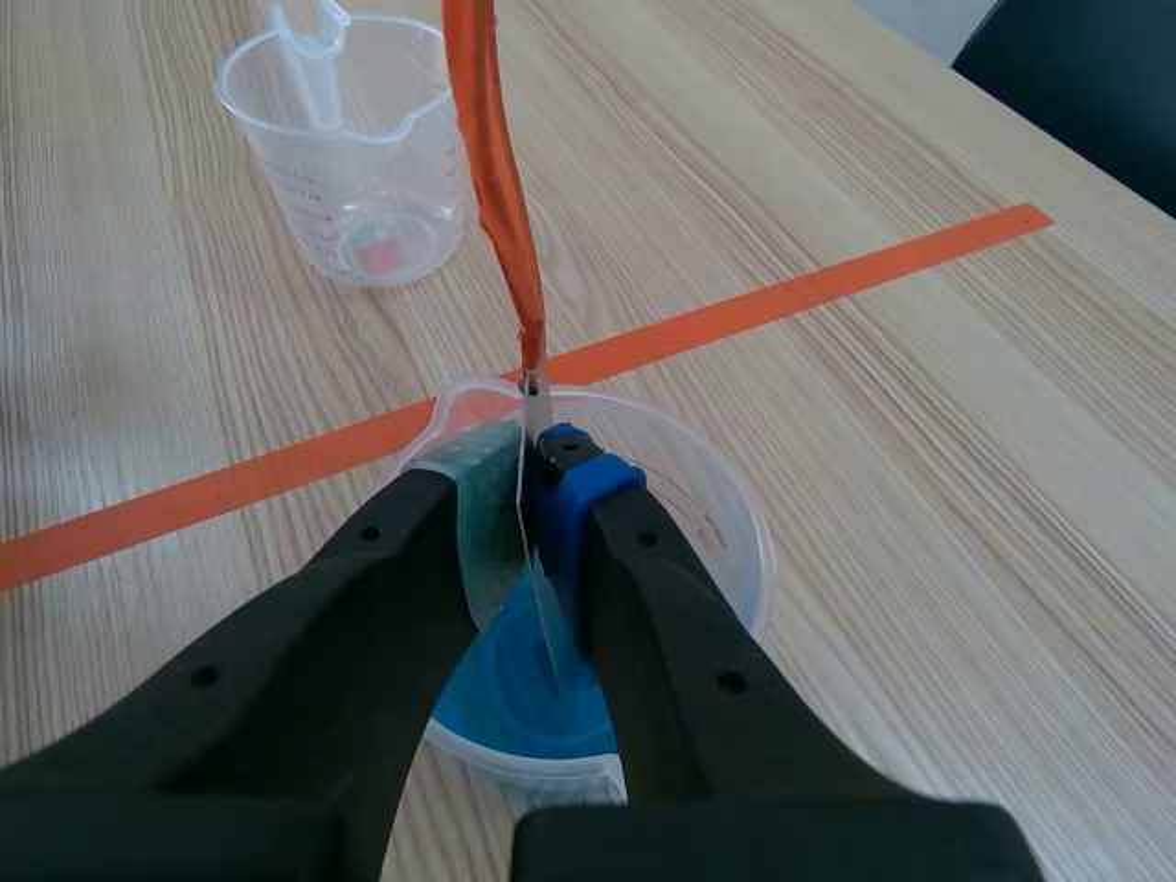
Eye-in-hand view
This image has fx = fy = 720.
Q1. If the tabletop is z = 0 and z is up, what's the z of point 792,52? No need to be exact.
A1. Its height is 0 millimetres.

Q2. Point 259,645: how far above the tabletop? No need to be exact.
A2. It's 164 millimetres up.

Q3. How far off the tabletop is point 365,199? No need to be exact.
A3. It's 55 millimetres up.

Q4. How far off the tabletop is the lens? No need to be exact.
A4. It's 231 millimetres up.

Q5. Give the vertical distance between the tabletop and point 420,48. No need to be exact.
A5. It's 78 millimetres up.

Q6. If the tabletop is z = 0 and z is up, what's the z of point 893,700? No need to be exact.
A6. It's 0 millimetres up.

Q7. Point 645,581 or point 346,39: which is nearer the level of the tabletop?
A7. Point 346,39 is lower.

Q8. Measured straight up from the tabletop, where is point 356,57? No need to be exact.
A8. It's 72 millimetres up.

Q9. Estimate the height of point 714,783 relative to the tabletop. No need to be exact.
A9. It's 171 millimetres up.

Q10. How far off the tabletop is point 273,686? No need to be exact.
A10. Its height is 165 millimetres.

